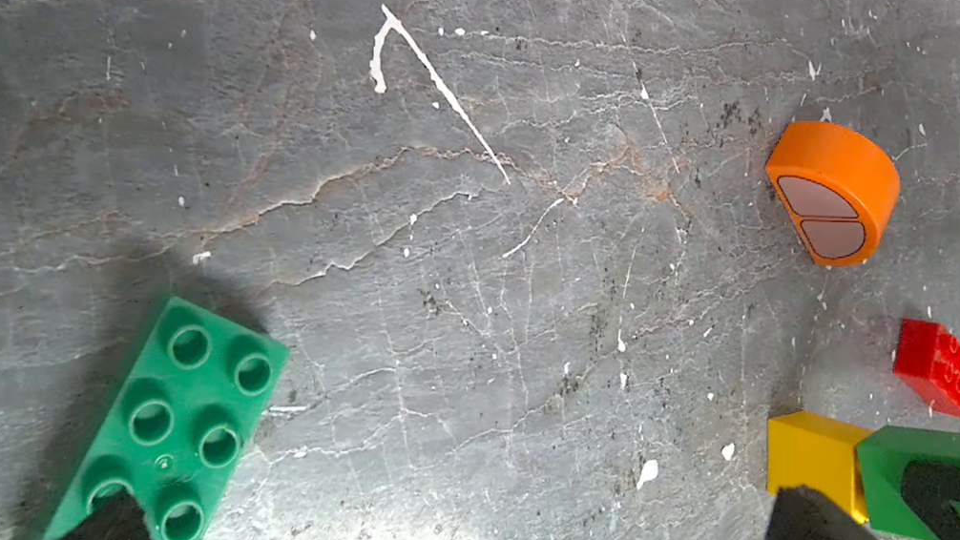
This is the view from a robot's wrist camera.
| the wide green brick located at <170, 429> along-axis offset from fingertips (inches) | 1.5 |
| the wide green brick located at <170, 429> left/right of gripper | left |
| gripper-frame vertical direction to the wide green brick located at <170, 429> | down |
